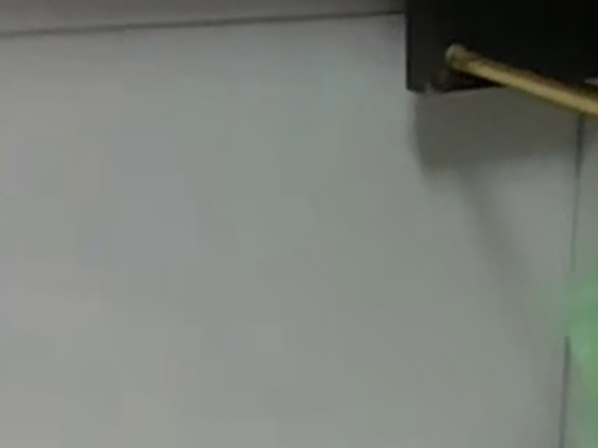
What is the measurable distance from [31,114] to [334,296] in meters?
0.191

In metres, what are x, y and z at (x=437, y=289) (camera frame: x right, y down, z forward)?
(0.072, 0.034, 0.583)

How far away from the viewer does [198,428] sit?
24.11 inches

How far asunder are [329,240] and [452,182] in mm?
69

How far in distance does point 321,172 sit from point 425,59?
115mm

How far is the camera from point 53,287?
53.9 cm

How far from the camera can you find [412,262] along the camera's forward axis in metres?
0.573

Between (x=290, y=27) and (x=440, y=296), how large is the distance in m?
0.181

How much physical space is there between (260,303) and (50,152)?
0.148m

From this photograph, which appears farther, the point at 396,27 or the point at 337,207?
the point at 337,207

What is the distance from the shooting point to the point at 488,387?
2.001 feet

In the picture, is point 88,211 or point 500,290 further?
point 500,290

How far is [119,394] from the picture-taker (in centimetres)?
58.9

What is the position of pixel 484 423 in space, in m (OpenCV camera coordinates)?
(0.102, 0.110, 0.617)

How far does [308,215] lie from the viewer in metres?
0.553

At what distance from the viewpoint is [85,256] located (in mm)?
535

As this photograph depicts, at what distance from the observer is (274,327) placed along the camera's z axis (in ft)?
1.940

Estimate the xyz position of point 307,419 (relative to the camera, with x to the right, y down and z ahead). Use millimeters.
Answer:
(5, 105, 618)

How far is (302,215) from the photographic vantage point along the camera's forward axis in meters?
0.553

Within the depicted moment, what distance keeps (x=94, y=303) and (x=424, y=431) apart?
0.194 metres

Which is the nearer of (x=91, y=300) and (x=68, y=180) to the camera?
(x=68, y=180)
